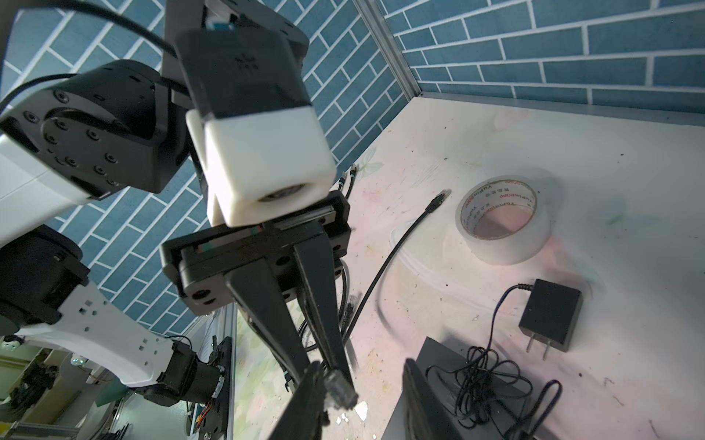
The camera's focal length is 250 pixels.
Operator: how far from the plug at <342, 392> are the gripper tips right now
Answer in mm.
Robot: Estimated at 14 mm.
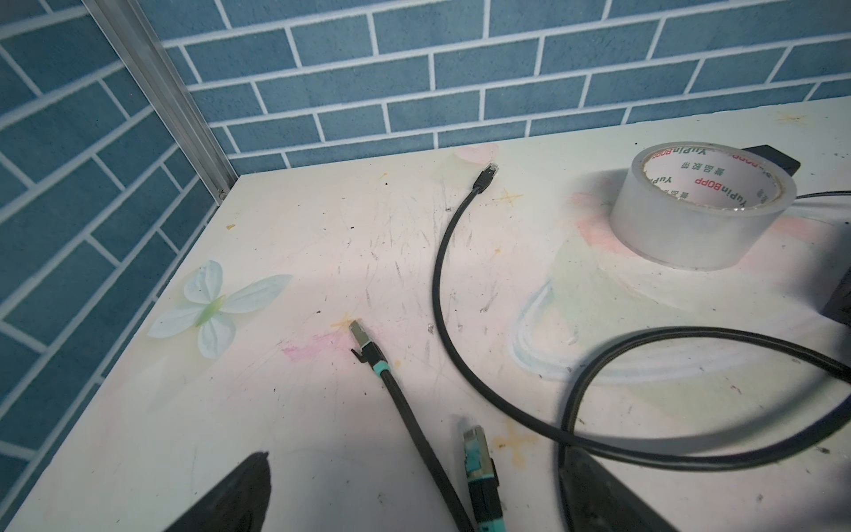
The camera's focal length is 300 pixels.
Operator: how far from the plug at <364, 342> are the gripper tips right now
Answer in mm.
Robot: Estimated at 126 mm.
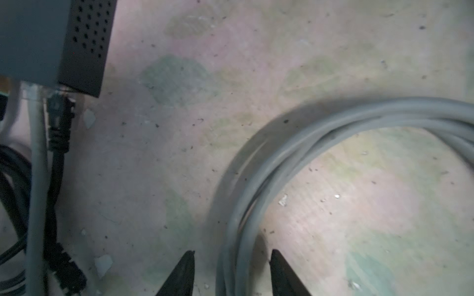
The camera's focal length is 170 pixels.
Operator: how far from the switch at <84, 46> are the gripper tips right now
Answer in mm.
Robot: Estimated at 139 mm.
